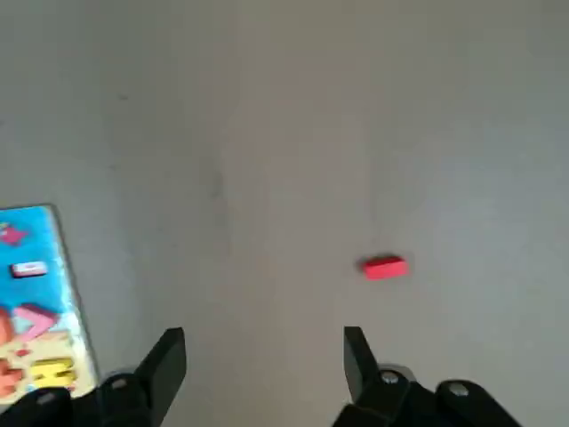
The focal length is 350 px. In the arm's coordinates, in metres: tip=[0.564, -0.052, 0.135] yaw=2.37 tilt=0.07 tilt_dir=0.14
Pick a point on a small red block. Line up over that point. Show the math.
Small red block: pixel (378, 269)
Spot straight below the gripper: (282, 254)
Error right in the image ~ 0.077 m
Error up in the image ~ -0.009 m
Image right, in the arm's axes = (cos(yaw), sin(yaw)) = (cos(2.37), sin(2.37)) = (-0.717, 0.697)
Image up, in the arm's axes = (-sin(yaw), cos(yaw)) = (-0.697, -0.717)
Move = error right * image right + error up * image up = 0.077 * (-0.717, 0.697) + (-0.009) * (-0.697, -0.717) = (-0.049, 0.060) m
Goal = tip + move = (0.564, -0.052) + (-0.049, 0.060) = (0.515, 0.008) m
Distance to move = sqrt((-0.049)**2 + 0.060**2) = 0.077 m
Lined up to begin with (within 0.02 m)? 0.077 >= 0.02, so no
